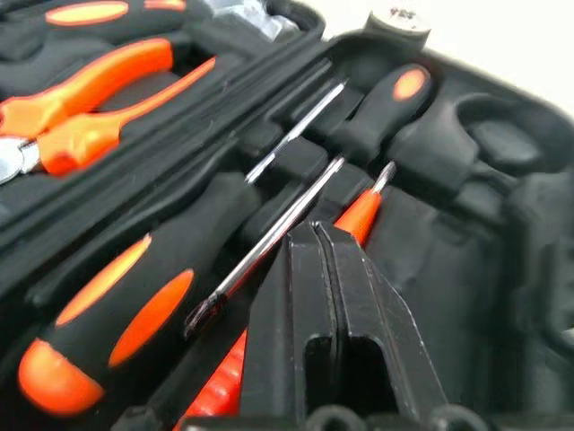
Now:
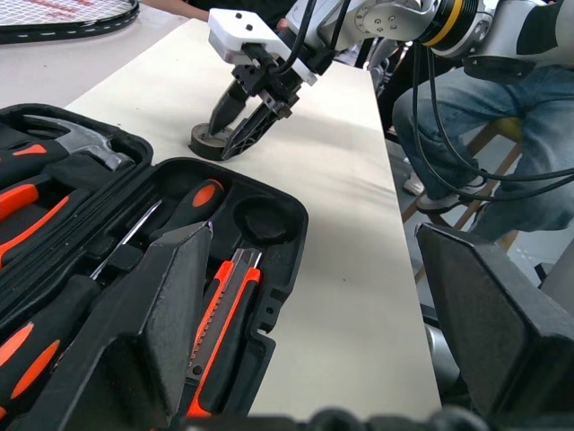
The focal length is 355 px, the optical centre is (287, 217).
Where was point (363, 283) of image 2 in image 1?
out of view
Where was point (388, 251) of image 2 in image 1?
out of view
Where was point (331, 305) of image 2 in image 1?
out of view
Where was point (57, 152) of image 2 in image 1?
[199, 10]
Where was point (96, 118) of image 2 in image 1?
out of view
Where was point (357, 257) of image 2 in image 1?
out of view
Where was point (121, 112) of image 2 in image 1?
out of view
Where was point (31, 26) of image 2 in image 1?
out of view
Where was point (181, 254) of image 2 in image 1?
on the gripper
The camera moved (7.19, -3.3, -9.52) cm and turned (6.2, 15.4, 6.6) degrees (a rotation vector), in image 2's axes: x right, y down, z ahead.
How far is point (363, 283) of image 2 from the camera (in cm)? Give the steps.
Match in image 1: out of view, so can't triangulate
Depth: about 28.5 cm
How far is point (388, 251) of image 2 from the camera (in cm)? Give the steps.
Match in image 1: out of view, so can't triangulate
Depth: about 32.0 cm
